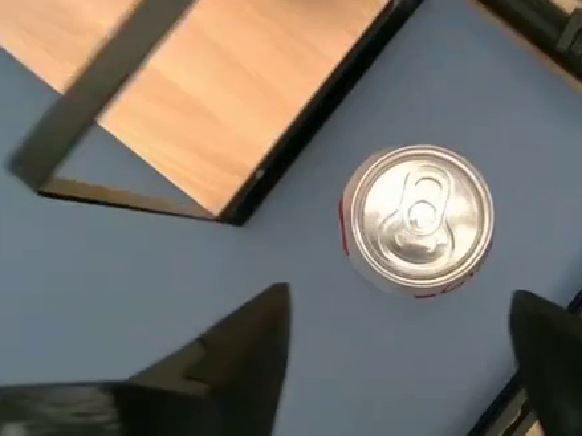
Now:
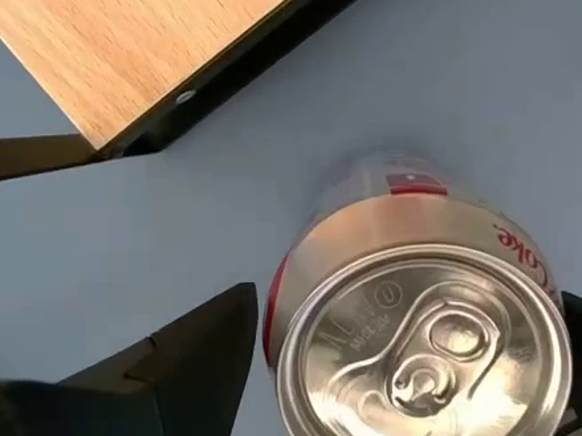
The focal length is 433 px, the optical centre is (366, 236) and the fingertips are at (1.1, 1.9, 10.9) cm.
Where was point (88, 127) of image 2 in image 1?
[209, 204]
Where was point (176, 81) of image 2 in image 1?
[256, 163]
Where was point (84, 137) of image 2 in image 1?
[205, 213]
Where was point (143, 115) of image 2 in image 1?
[239, 190]
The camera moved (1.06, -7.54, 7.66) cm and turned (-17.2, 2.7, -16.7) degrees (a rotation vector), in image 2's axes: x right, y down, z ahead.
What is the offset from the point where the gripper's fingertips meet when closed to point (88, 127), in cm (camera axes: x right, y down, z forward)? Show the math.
Match in image 1: (209, 204)
Lens distortion: small
With the camera's turn undone = (209, 204) rotated by (17.2, -2.7, 16.7) degrees = (208, 12)
Shift in x = 208 - 88 = 120 px
Pixels from centre = 208 - 366 = -158 px
Depth = (focal length * move right - pixels from centre * move ahead) / shift = (433 * 1.06 - (-158) * 7.66) / 120 = (458.98 - (-1210.28)) / 120 = 1669.26 / 120 = 13.9 cm
Right of the camera ≈ -9.1 cm
Down from the camera ≈ -3.5 cm
Offset = (right, down, depth) - fingertips = (-9.1, -3.5, 13.9) - (1.1, 1.9, 10.9) = (-10.2, -5.4, 3.0) cm
Would closing now pinch that exact spot? no
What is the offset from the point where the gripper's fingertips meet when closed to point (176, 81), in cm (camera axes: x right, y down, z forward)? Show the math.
Match in image 1: (256, 163)
Lens distortion: small
With the camera's turn undone = (256, 163) rotated by (17.2, -2.7, 16.7) degrees = (270, -20)
Shift in y = -20 - 81 = -101 px
Pixels from centre = -20 - 236 = -256 px
Depth = (focal length * move down - pixels from centre * move ahead) / shift = (433 * (-7.54) - (-256) * 7.66) / (-101) = (-3264.82 - (-1960.96)) / (-101) = -1303.86 / (-101) = 12.9 cm
Right of the camera = (x - centre x) * depth / focal length = (176 - 366) * 12.9 / 433 = -5.7 cm
Down from the camera = (y - centre y) * depth / focal length = (81 - 236) * 12.9 / 433 = -4.6 cm
Offset = (right, down, depth) - fingertips = (-5.7, -4.6, 12.9) - (1.1, 1.9, 10.9) = (-6.8, -6.5, 2.0) cm
Would closing now pinch that exact spot? no
